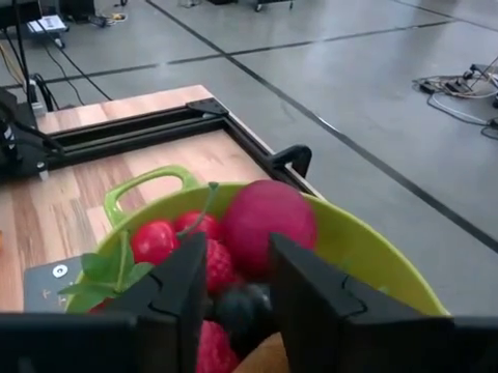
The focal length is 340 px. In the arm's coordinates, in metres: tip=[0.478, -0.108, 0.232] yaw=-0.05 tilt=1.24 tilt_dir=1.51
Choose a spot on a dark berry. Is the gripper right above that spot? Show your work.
Dark berry: pixel (239, 309)
Where the gripper would land: (232, 307)
Offset right in the picture ~ 0.003 m
Offset up in the picture ~ -0.001 m
Picture right, in the arm's axes = (cos(yaw), sin(yaw)) = (cos(-0.05), sin(-0.05)) = (0.999, -0.050)
Picture up, in the arm's axes = (-sin(yaw), cos(yaw)) = (0.050, 0.999)
Move = offset right * picture right + offset up * picture up = 0.003 * (0.999, -0.050) + (-0.001) * (0.050, 0.999) = (0.003, -0.001) m
New position = tip + move = (0.478, -0.108) + (0.003, -0.001) = (0.481, -0.109) m
Distance to move = sqrt(0.003**2 + (-0.001)**2) = 0.003 m
Lined up (within 0.02 m)? 0.003 < 0.02, so yes
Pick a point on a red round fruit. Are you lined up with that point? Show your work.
Red round fruit: pixel (266, 224)
Where the gripper would land: (232, 307)
Offset right in the picture ~ 0.016 m
Offset up in the picture ~ 0.034 m
Picture right, in the arm's axes = (cos(yaw), sin(yaw)) = (cos(-0.05), sin(-0.05)) = (0.999, -0.050)
Picture up, in the arm's axes = (-sin(yaw), cos(yaw)) = (0.050, 0.999)
Move = offset right * picture right + offset up * picture up = 0.016 * (0.999, -0.050) + 0.034 * (0.050, 0.999) = (0.018, 0.033) m
New position = tip + move = (0.478, -0.108) + (0.018, 0.033) = (0.496, -0.075) m
Distance to move = sqrt(0.018**2 + 0.033**2) = 0.038 m
Lined up (within 0.02 m)? 0.038 >= 0.02, so no
